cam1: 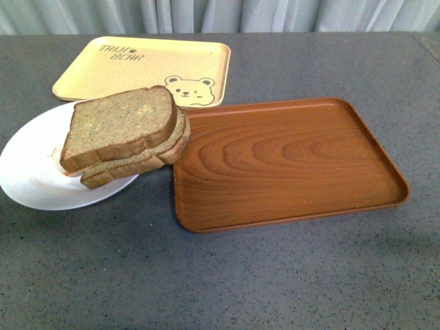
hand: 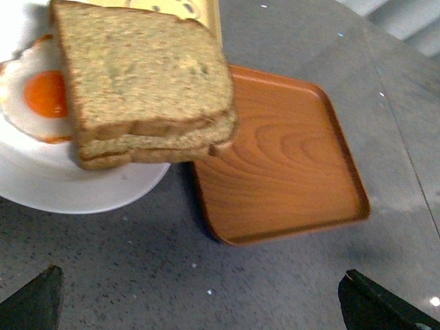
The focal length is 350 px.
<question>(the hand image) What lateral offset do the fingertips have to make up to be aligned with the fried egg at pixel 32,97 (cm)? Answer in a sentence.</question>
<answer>The lateral move that lines the hand up with the fried egg at pixel 32,97 is 11.2 cm left.</answer>
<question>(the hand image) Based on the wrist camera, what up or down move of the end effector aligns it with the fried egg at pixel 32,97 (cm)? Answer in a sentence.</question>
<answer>The end-effector-frame vertical offset from the gripper line to the fried egg at pixel 32,97 comes out to 1.0 cm up.</answer>
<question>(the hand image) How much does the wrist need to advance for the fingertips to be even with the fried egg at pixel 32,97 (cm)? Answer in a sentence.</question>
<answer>Measured along the approach axis, the fingertips are short of the fried egg at pixel 32,97 by 19.0 cm.</answer>
